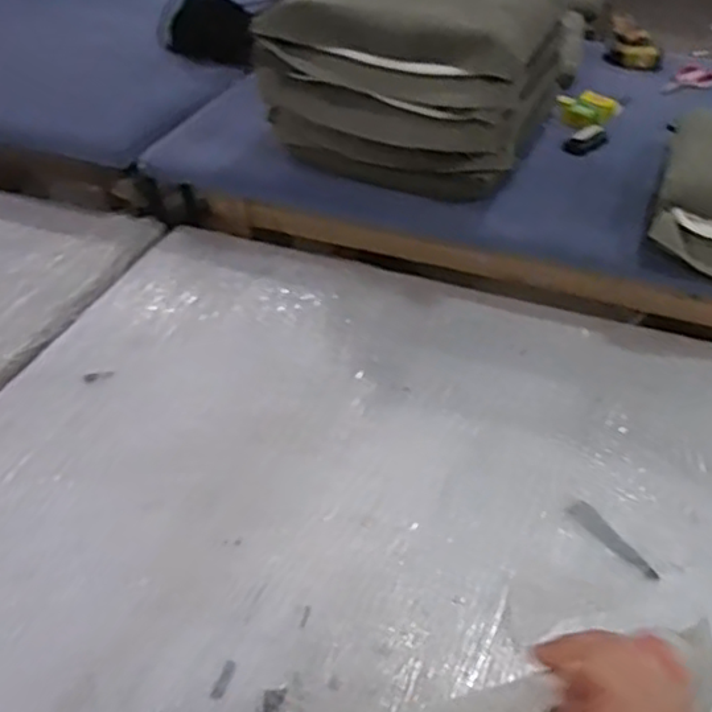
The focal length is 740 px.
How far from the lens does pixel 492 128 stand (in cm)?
122.6

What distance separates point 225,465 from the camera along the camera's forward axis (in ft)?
3.651

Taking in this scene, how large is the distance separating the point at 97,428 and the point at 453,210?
2.464ft

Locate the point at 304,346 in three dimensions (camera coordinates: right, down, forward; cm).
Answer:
(-8.6, -1.3, 132.0)

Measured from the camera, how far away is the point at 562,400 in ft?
3.922

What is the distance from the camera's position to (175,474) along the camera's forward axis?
1109 millimetres

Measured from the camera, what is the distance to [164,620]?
939mm

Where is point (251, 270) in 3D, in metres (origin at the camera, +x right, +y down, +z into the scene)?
(-0.199, -0.163, 1.502)

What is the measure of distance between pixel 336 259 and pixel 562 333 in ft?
1.560

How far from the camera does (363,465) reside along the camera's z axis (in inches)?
43.64

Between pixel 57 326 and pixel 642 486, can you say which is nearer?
pixel 642 486

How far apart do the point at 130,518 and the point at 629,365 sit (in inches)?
33.22

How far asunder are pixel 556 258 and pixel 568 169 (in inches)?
10.25

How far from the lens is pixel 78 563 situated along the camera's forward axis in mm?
1018

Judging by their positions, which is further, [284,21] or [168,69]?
[168,69]

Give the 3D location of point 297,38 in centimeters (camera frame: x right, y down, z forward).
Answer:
(-9.1, -52.4, 130.6)

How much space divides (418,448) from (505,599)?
0.284m

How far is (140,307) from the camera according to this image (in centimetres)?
143.2

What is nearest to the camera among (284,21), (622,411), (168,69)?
(622,411)

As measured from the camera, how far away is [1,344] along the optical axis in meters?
1.366

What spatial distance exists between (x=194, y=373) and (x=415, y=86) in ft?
1.982

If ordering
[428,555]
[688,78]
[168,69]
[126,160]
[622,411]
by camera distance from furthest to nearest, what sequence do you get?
[168,69]
[688,78]
[126,160]
[622,411]
[428,555]

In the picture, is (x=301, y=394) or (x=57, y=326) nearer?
(x=301, y=394)
